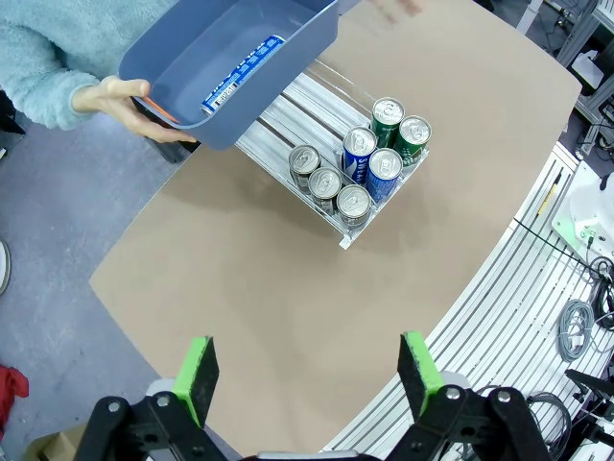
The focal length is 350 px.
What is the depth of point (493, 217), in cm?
61.4
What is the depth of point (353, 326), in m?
0.60
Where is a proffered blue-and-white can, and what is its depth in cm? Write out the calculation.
Location: (361, 139)
Opposite edges: (343, 150), (368, 157)
Size in pixels = sqrt((368 - 343)^2 + (157 - 150)^2) = 26 px
Actual size ≈ 4.0 cm
Depth = focal length * actual size / size in pixels = 350 * 4.0 / 26 = 53.8 cm
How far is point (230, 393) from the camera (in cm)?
59.7
